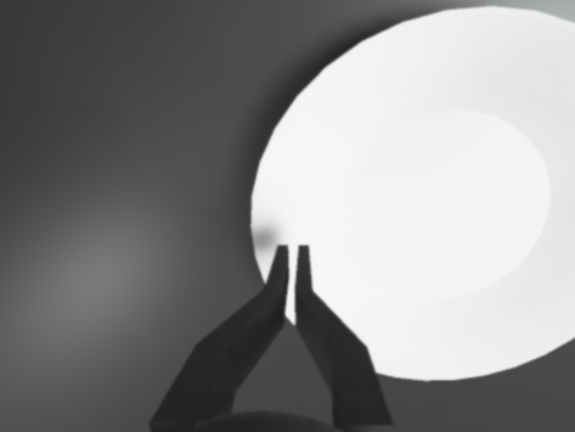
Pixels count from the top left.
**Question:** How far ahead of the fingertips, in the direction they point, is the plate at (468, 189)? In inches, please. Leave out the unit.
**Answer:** 1.4

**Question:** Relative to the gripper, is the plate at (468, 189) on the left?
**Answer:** No

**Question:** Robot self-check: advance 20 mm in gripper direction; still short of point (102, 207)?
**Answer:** Yes

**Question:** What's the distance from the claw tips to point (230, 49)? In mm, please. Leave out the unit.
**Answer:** 97

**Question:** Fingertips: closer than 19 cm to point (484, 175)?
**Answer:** Yes

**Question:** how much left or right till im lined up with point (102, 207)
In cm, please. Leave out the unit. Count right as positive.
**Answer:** -10.4

